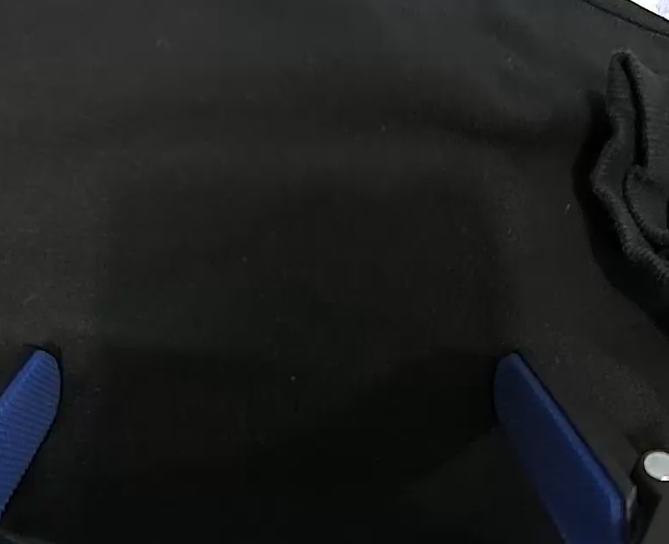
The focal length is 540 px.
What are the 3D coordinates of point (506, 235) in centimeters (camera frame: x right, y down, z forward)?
(4.1, -0.8, 12.3)

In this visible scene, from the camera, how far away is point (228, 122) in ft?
0.369

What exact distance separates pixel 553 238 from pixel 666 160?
0.165 feet

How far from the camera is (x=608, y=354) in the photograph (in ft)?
0.393

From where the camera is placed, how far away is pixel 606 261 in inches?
5.04

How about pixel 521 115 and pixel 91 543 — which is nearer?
pixel 91 543

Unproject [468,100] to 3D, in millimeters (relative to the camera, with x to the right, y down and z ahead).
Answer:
(35, -42, 127)

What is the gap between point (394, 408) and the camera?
0.110 metres

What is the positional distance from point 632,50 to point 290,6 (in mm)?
137

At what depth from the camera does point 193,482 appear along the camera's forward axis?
3.88 inches

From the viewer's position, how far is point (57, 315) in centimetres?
10.1

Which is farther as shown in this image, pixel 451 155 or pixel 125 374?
pixel 451 155

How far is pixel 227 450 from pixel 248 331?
2.5 cm

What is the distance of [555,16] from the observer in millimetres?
158

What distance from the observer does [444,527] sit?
0.344 ft

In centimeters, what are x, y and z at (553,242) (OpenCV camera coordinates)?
(5.5, -0.6, 12.6)

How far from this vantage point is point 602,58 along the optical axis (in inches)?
6.17

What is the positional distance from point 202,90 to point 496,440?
101 mm

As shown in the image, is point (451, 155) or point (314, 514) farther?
point (451, 155)

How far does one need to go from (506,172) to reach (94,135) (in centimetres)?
9.8
